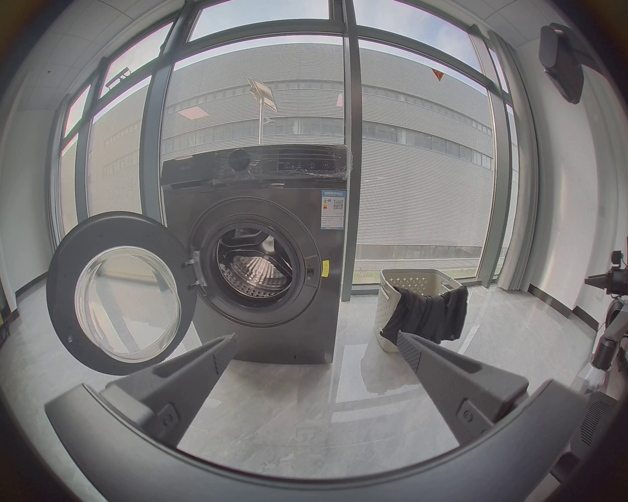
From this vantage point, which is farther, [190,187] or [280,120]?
[280,120]

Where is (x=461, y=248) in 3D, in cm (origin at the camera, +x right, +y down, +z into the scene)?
(131.9, -1.8, 122.3)

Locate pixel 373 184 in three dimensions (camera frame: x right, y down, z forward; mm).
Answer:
(404, -447, 1060)

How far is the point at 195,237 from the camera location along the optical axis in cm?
47.6

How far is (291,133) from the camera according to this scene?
3.104 feet

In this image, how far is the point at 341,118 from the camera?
0.921 m

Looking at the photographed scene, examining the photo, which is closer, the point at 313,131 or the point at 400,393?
the point at 400,393

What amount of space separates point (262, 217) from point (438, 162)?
1.333 meters

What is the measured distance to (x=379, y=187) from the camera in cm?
106.7

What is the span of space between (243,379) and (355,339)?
563 mm

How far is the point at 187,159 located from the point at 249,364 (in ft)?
2.685

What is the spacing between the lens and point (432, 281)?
81.4 centimetres

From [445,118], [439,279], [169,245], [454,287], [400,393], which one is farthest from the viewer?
[445,118]

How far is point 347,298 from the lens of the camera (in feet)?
3.746

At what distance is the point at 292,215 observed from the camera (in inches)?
18.12

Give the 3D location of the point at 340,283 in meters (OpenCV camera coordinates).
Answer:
(0.085, 0.105, 0.531)

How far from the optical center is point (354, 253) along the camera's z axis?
3.418 feet

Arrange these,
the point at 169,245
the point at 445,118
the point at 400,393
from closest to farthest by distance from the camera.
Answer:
1. the point at 169,245
2. the point at 400,393
3. the point at 445,118

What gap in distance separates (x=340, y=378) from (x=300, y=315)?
346 millimetres

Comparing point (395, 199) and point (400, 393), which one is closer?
point (400, 393)

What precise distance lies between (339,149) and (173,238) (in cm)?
52.8

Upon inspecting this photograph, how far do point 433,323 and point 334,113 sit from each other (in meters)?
1.275

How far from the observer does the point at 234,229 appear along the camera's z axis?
0.481 meters
